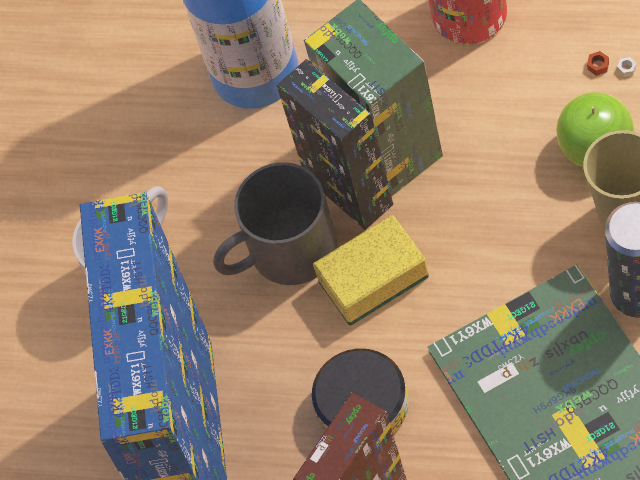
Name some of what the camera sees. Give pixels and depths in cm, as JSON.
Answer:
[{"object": "can", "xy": [364, 381], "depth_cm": 216.3}, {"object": "box", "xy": [381, 87], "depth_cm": 213.6}]

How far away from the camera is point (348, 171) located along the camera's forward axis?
217.1 cm

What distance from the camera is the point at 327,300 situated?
2244 mm

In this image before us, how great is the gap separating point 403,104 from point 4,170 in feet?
1.411

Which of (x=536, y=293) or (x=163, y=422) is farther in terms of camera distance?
(x=536, y=293)

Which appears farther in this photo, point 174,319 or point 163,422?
point 174,319

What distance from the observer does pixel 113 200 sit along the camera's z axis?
1979mm

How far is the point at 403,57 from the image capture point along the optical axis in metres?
2.147

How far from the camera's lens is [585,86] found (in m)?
2.309

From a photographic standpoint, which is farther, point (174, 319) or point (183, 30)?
point (183, 30)

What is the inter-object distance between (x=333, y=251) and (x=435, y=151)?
14.6cm

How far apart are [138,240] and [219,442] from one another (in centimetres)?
28.3

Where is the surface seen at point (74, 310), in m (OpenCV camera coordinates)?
(-0.232, 0.067, 2.277)

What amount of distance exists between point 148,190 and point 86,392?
0.196 metres

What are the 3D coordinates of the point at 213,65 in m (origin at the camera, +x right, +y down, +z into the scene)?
(-0.102, -0.166, 2.298)

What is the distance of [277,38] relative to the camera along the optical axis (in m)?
2.275

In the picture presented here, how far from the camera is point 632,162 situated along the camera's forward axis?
220.4cm

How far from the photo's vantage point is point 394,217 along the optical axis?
2.231 meters
